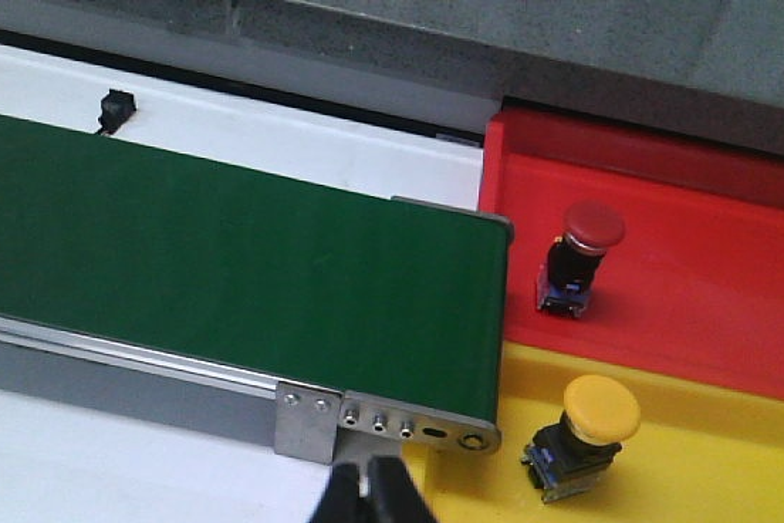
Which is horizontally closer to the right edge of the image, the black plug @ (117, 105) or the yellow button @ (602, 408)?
The yellow button
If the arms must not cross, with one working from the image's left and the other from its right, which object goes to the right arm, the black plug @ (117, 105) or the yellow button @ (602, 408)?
The yellow button
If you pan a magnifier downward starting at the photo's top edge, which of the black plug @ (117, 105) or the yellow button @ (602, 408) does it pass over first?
The black plug
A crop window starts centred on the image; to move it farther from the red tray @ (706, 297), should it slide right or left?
Left
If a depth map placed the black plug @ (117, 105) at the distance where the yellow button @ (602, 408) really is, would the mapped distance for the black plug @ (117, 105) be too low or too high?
Too low
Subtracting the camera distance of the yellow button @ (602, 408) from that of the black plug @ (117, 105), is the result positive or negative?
Positive
